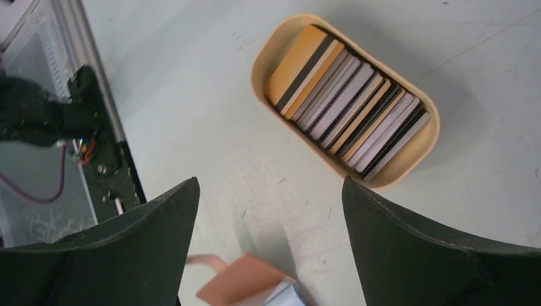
The left/right displacement of the oval tan tray at (416, 150) relative to the tool tip is 5.3 in right.
Along the gripper's pointing direction, the oval tan tray at (416, 150) lies ahead of the fingertips by 3.2 in.
